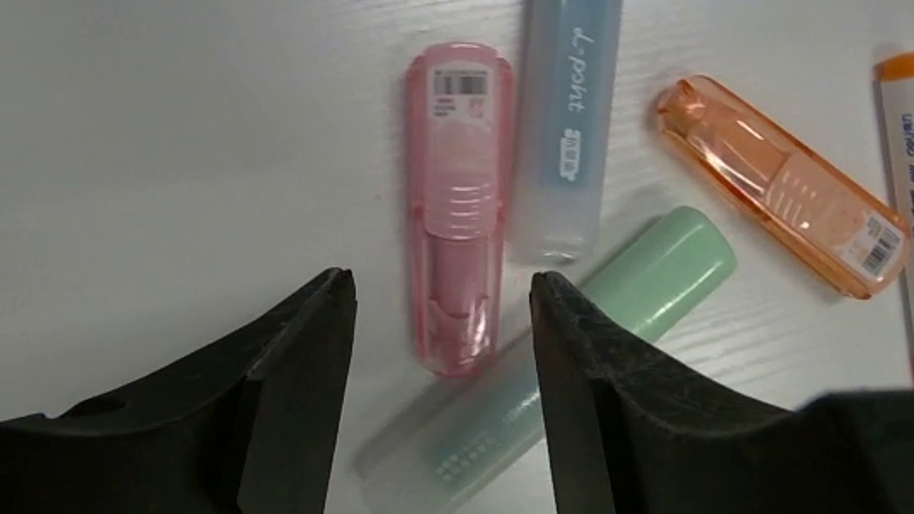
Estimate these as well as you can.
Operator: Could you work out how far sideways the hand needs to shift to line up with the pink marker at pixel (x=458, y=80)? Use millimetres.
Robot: 4 mm right.
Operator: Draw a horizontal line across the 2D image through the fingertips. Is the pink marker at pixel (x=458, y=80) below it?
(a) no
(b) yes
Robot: (a) no
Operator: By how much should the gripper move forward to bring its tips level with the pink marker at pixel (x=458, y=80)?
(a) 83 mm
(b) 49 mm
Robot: (b) 49 mm
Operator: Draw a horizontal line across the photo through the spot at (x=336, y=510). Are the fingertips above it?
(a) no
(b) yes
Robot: (b) yes
